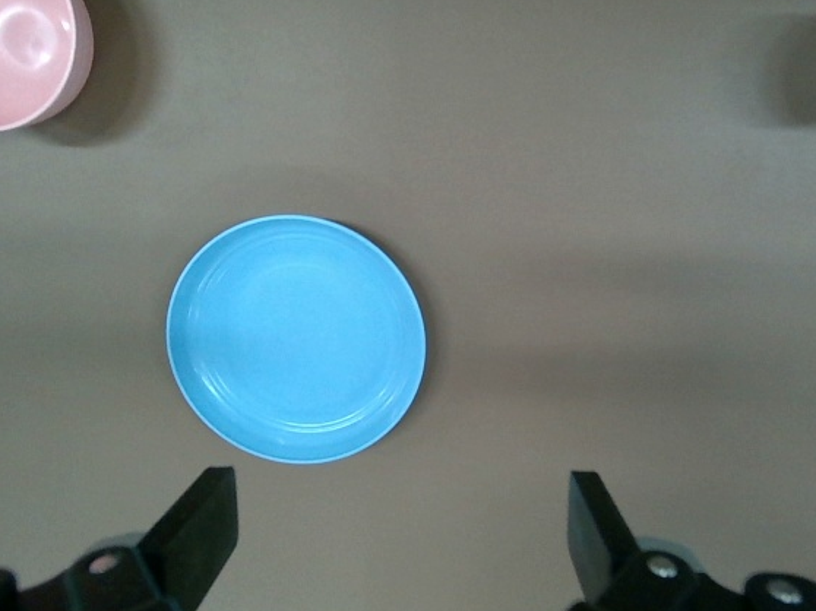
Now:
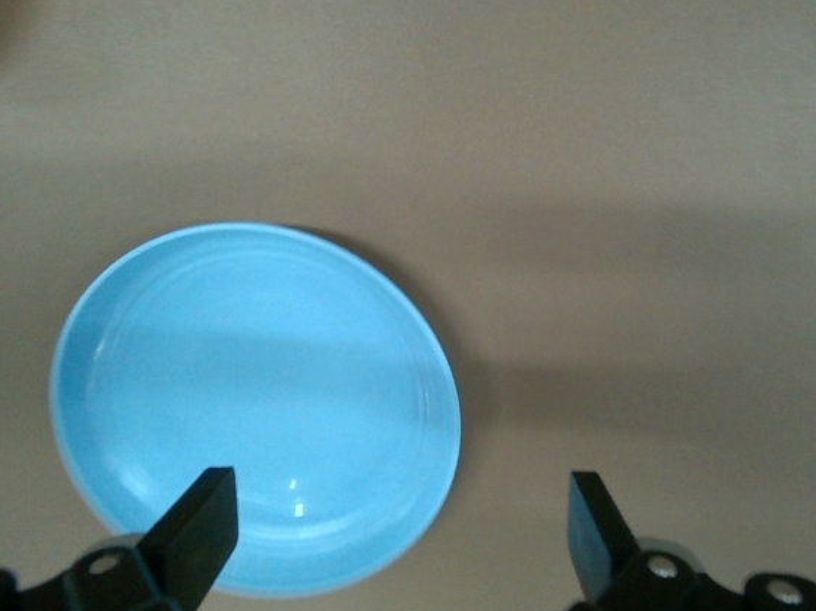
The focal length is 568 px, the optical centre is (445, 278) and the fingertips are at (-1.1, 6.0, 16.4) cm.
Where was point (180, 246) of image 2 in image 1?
[248, 231]
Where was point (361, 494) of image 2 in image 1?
[361, 399]
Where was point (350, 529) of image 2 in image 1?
[352, 420]
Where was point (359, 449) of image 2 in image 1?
[359, 368]
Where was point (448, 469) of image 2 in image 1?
[416, 379]
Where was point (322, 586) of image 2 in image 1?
[334, 459]
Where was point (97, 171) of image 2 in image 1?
[193, 188]
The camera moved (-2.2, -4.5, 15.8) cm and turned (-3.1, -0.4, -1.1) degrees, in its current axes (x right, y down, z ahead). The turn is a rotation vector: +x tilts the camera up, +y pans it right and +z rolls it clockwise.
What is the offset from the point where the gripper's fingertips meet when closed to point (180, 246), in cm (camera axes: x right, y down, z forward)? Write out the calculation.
Same point in image 1: (248, 231)
Lens distortion: small
Without the rotation = (248, 231) rotated by (3.1, 0.4, 1.1) degrees = (252, 196)
Shift in x = 252 - 180 = 72 px
Pixels from centre = 252 - 445 = -193 px
Depth = (focal length × move right - pixels from centre × move ahead) / shift = (568 × (-2.2) - (-193) × 15.8) / 72 = (-1249.6 - (-3049.4)) / 72 = 1799.8 / 72 = 25.0 cm
Right of the camera = (x - centre x) × depth / focal length = (180 - 445) × 25.0 / 568 = -11.7 cm
Down from the camera = (y - centre y) × depth / focal length = (246 - 278) × 25.0 / 568 = -1.4 cm
Offset = (right, down, depth) - fingertips = (-11.7, -1.4, 25.0) - (-1.1, 6.0, 16.4) = (-10.6, -7.4, 8.6) cm
Between the fingers? no
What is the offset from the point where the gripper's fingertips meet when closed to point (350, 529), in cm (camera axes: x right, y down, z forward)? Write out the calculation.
Same point in image 1: (352, 420)
Lens distortion: small
Without the rotation = (352, 420) rotated by (3.1, 0.4, 1.1) degrees = (355, 386)
Shift in y = 386 - 529 = -143 px
Pixels from centre = 386 - 278 = 108 px
Depth = (focal length × move down - pixels from centre × move ahead) / shift = (568 × (-4.5) - 108 × 15.8) / (-143) = (-2556 - 1706.4) / (-143) = -4262.4 / (-143) = 29.8 cm
Right of the camera = (x - centre x) × depth / focal length = (350 - 445) × 29.8 / 568 = -5.0 cm
Down from the camera = (y - centre y) × depth / focal length = (529 - 278) × 29.8 / 568 = 13.2 cm
Offset = (right, down, depth) - fingertips = (-5.0, 13.2, 29.8) - (-1.1, 6.0, 16.4) = (-3.9, 7.2, 13.4) cm
Between the fingers? no
